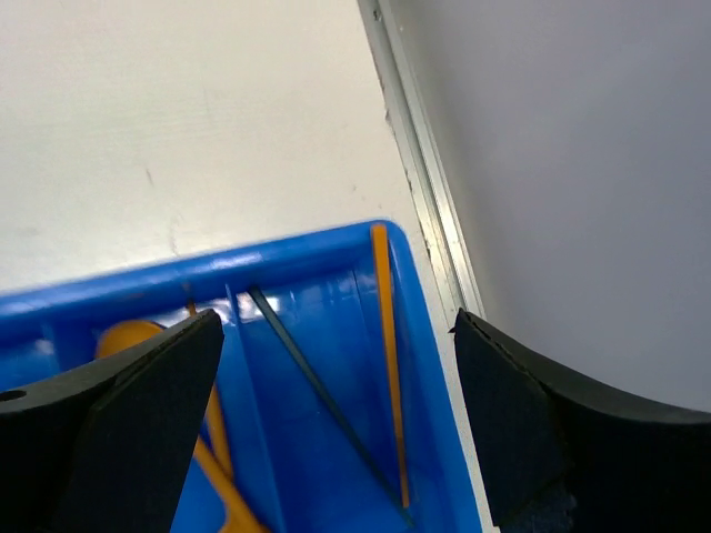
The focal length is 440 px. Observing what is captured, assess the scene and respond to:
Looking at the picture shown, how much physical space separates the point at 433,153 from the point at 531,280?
5.02 inches

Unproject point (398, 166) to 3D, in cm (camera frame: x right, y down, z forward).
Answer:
(3.1, -7.9, 32.1)

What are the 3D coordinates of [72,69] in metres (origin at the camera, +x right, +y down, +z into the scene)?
(-0.182, -0.131, 0.277)

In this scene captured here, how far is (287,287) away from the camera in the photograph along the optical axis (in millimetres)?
286

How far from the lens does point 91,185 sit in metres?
0.27

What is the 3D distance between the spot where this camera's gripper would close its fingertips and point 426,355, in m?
0.09

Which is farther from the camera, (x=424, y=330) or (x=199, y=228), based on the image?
(x=199, y=228)

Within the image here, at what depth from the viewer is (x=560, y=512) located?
2.96 inches

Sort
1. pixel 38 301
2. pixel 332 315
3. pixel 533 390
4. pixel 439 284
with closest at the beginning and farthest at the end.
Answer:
pixel 533 390
pixel 38 301
pixel 332 315
pixel 439 284

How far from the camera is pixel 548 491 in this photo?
0.08 metres

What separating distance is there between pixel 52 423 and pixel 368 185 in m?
0.27

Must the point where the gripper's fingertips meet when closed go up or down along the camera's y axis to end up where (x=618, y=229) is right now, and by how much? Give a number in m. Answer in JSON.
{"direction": "up", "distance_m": 0.040}

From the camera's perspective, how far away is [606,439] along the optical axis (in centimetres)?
6.0

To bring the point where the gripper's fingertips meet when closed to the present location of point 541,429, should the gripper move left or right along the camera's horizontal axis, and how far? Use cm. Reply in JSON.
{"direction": "right", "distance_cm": 4.1}

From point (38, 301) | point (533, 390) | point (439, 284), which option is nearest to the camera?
point (533, 390)

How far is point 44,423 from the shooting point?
0.07 m

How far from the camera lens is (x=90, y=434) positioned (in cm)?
7.6

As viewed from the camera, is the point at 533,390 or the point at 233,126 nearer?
the point at 533,390

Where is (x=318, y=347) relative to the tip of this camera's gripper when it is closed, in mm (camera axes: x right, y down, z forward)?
(-18, 32, 136)

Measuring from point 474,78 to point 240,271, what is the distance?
0.749ft

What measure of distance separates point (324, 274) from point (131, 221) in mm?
127

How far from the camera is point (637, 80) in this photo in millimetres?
207

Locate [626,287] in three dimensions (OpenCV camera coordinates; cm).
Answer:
(14.9, 0.8, 23.8)

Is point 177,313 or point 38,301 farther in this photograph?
point 177,313

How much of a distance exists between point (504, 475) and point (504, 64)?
0.886 ft

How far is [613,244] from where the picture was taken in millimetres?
239

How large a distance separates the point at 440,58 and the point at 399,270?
0.719ft
